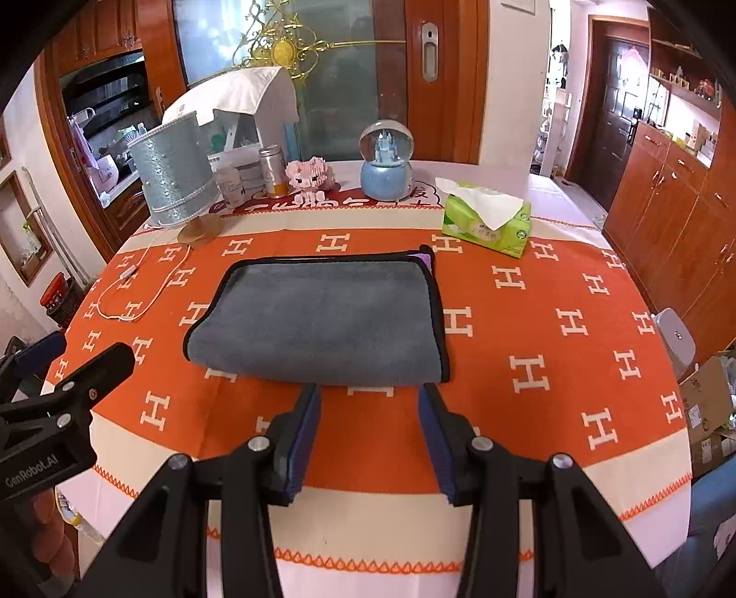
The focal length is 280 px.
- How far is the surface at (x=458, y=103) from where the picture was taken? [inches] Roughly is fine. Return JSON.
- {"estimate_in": 20}
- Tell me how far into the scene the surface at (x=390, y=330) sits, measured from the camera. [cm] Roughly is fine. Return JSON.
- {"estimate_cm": 30}
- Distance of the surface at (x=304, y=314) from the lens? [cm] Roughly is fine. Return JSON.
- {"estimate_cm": 32}
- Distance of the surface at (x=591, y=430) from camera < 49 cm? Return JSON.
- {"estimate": true}
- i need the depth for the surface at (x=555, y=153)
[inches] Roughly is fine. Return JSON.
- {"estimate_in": 82}
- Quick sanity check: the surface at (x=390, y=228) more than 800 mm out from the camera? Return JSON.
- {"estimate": false}
